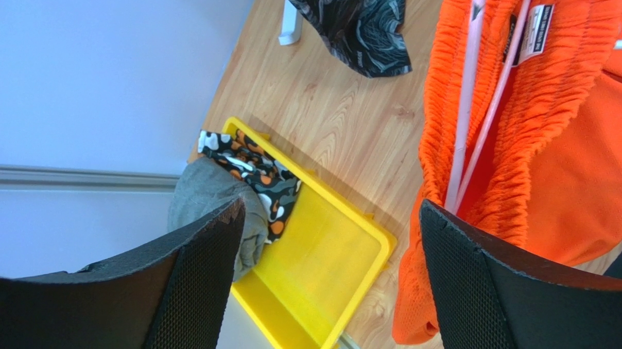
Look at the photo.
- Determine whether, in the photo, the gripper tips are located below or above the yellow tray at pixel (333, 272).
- above
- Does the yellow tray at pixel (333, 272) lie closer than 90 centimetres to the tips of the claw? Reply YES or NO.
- YES
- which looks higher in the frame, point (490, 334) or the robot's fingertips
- the robot's fingertips
